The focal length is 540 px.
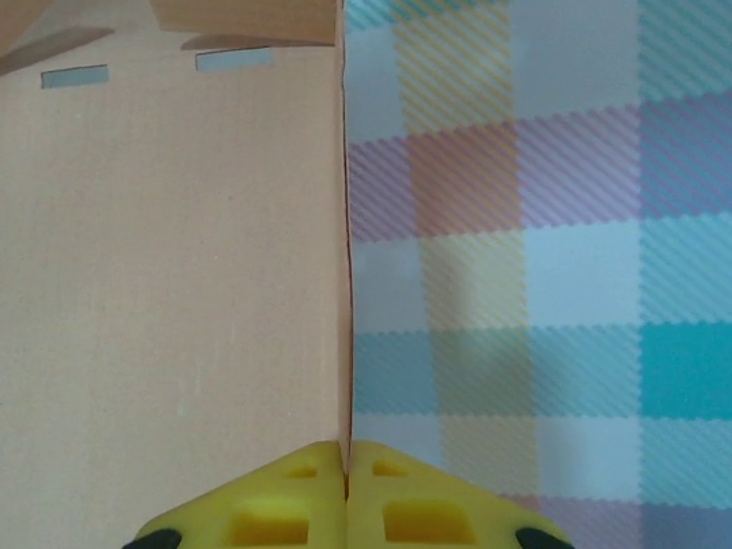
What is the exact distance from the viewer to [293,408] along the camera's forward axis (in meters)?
0.13

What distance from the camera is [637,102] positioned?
40.0 cm

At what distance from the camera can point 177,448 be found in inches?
5.26

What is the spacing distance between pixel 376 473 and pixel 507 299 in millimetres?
405

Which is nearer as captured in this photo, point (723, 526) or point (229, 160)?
point (229, 160)

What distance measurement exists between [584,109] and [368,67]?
6.69 inches

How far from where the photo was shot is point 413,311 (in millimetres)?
491

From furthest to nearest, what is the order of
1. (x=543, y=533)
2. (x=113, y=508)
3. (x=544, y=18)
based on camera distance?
(x=544, y=18) > (x=113, y=508) > (x=543, y=533)

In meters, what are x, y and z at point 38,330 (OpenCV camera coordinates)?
(-0.095, 0.016, 0.149)

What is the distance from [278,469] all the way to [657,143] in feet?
1.37

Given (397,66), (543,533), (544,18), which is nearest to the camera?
(543,533)

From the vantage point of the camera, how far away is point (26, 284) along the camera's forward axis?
150mm

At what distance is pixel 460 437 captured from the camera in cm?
52.0

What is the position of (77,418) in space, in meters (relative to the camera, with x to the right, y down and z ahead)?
(-0.080, 0.040, 0.144)

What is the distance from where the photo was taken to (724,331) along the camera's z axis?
0.43 metres

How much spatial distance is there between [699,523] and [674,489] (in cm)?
4.0

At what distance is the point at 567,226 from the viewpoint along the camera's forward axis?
1.437 feet

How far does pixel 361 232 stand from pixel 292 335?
0.35 m

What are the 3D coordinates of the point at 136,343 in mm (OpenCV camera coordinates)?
(-62, 19, 142)

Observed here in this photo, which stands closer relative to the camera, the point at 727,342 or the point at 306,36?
the point at 306,36

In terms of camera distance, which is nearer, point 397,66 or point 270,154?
point 270,154

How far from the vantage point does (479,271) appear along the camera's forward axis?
1.529ft

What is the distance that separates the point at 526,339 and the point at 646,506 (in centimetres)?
19.2
